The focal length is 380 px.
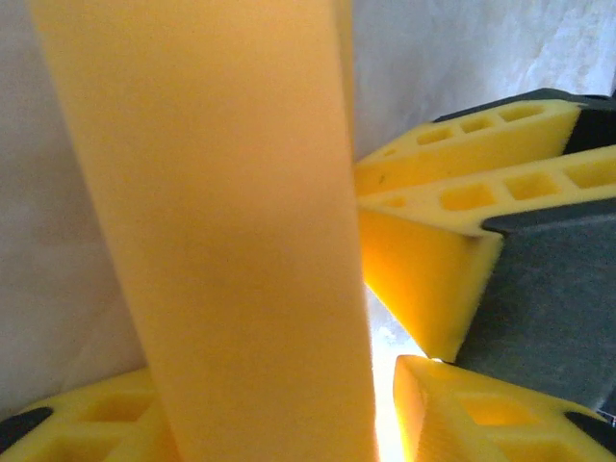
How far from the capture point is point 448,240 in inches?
2.73

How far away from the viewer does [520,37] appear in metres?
0.197

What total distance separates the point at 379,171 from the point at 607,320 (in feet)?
0.207

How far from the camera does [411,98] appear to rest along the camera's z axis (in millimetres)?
136

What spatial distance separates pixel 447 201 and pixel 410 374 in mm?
39

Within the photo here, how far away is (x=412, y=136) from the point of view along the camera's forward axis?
11.9cm

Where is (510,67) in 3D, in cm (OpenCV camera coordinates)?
(11.0, -8.8, 19.7)

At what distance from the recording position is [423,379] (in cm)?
7.7

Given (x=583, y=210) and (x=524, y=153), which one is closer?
(x=583, y=210)

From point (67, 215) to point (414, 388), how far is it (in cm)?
7.6

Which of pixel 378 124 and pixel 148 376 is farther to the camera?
pixel 378 124

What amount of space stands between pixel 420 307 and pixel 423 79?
9.4cm

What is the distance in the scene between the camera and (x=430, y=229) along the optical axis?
0.072m

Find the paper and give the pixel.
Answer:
(221, 192)

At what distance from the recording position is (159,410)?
0.065 metres

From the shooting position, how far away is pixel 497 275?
6.8cm

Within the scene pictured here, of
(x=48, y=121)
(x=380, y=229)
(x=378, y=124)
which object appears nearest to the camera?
(x=48, y=121)

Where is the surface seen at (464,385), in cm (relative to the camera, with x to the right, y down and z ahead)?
(3.2, 3.0, 7.4)
